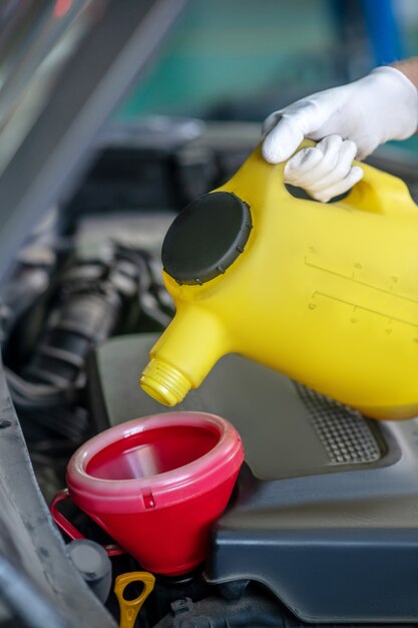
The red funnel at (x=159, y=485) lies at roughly 107.2 cm from the camera.
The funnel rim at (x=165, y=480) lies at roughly 107.4 cm from the camera.
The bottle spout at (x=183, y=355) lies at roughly 114.6 cm from the camera.
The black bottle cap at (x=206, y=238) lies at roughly 114.5 cm from the camera.
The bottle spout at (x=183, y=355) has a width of 5.1 cm.
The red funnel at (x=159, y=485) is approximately 13.9 cm in width.
